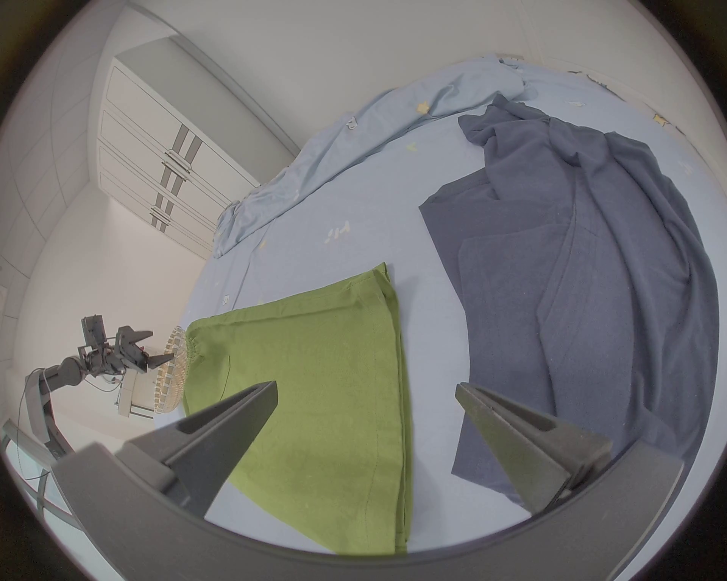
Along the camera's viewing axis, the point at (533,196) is 140 millimeters out.
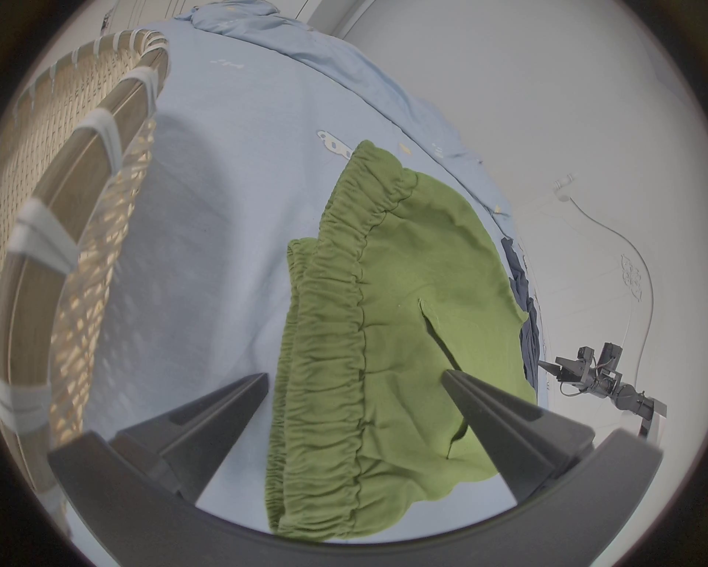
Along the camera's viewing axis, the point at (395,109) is 347 millimeters out.
